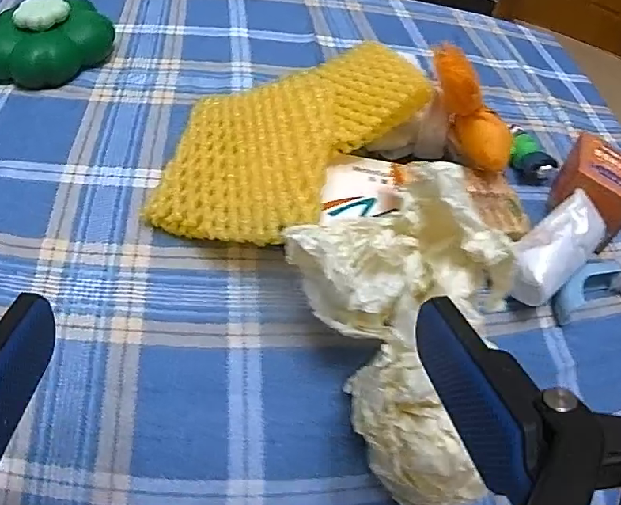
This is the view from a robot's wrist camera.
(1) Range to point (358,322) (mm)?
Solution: 167
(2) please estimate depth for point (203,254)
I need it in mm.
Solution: 214
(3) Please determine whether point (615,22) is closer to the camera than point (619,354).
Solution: No
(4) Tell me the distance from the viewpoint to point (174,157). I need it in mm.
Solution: 224
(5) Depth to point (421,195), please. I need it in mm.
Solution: 155
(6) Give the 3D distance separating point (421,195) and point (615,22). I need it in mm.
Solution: 2390
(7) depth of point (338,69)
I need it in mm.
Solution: 240
